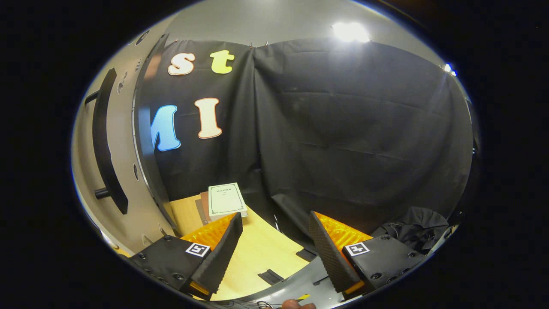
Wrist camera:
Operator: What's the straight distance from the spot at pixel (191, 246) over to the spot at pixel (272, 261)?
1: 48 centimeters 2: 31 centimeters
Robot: 1
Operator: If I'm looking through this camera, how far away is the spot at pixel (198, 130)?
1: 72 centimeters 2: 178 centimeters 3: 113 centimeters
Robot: 1
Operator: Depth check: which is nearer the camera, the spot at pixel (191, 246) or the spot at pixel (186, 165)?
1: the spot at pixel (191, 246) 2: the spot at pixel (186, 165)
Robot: 1
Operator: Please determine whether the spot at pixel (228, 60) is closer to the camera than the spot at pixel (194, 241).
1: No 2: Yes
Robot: 1
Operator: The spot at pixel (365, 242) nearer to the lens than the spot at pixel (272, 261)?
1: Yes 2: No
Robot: 1
